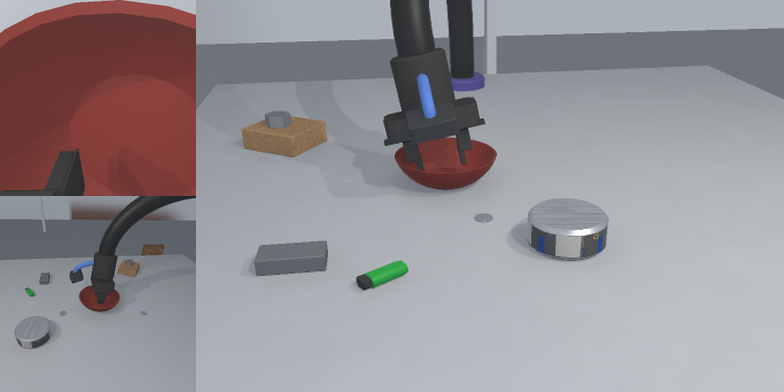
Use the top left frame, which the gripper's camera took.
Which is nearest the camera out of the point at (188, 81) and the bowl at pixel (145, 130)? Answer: the point at (188, 81)
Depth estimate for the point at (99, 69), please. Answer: about 0.090 meters
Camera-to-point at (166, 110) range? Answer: about 0.092 meters
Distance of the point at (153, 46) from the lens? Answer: about 0.069 meters
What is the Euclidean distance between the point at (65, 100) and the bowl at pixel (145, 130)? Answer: about 0.040 meters
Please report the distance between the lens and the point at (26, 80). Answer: about 0.090 meters
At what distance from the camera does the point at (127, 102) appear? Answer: about 0.097 meters
